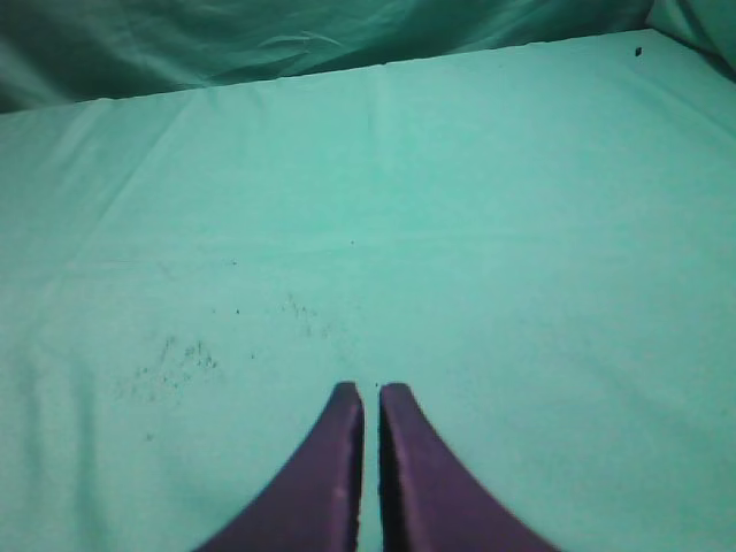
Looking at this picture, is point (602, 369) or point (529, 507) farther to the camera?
point (602, 369)

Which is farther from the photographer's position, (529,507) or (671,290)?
(671,290)

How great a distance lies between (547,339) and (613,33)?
458 millimetres

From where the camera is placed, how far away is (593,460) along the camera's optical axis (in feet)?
0.79

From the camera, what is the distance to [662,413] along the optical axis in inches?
9.95

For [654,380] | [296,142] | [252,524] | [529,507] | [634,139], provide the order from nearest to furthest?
[252,524]
[529,507]
[654,380]
[634,139]
[296,142]

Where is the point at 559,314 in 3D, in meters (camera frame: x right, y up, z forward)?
(0.103, -0.032, 0.309)

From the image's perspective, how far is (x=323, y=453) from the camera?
0.279ft

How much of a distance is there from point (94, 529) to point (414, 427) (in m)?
0.23

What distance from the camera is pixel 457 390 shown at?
0.919 feet

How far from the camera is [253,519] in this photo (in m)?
0.07

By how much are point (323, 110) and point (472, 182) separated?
217 mm

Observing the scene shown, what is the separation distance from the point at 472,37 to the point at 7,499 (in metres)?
0.61

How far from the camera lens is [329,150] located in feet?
1.67

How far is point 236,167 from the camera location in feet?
1.68

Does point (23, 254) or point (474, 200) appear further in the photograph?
point (23, 254)

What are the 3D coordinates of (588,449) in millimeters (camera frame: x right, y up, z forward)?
(94, -83, 245)

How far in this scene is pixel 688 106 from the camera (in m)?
0.47

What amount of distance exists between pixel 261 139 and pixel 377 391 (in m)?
0.47

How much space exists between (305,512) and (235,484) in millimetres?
210

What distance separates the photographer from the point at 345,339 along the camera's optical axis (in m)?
0.32

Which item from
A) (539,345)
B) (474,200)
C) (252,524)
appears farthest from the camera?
(474,200)

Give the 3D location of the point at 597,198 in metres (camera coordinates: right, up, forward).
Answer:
(0.154, 0.039, 0.386)
